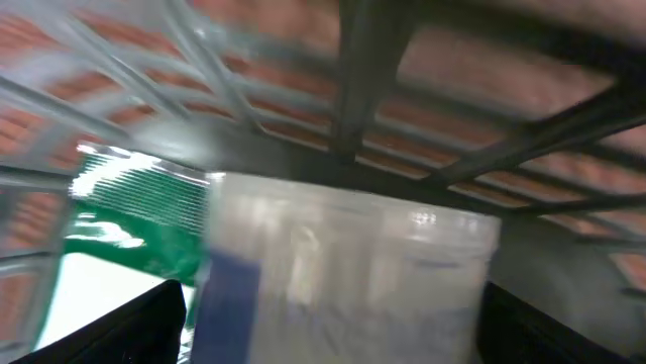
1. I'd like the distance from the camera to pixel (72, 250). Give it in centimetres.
Maybe 12.6 centimetres.
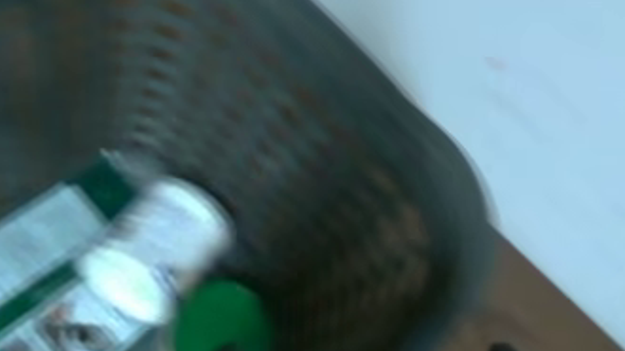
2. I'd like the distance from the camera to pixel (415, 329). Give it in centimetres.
Maybe 30.9 centimetres.
